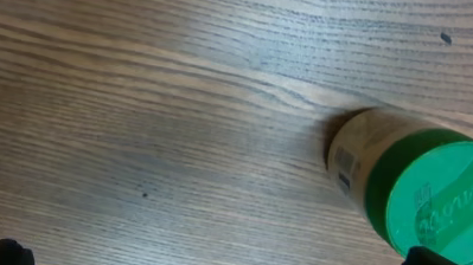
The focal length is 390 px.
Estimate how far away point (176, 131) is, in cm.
25.0
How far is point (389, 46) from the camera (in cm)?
24.3
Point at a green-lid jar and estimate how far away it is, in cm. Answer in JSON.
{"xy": [430, 183], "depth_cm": 17.5}
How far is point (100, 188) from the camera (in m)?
0.256
